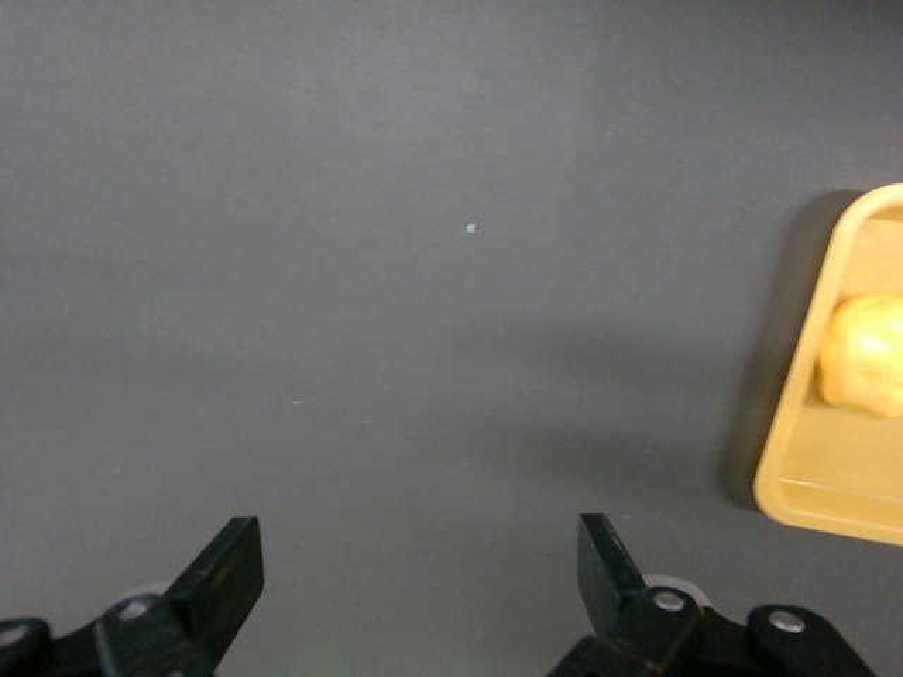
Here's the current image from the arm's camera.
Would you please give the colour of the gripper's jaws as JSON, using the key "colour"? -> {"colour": "black"}
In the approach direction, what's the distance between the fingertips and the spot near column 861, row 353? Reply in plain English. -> Projected onto the approach axis, the distance from the fingertips to the spot near column 861, row 353 comes to 8.5 inches.
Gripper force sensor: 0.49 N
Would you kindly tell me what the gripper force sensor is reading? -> The gripper force sensor is reading 0.49 N.
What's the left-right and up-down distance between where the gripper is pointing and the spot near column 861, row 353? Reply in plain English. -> For the TCP to aim directly at the spot near column 861, row 353, the required in-plane correction is 11.4 inches right and 1.5 inches up.
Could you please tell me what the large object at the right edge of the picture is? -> It is a yellow tray with a rounded yellow object in it.
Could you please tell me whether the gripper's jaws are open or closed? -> The gripper's jaws are open.
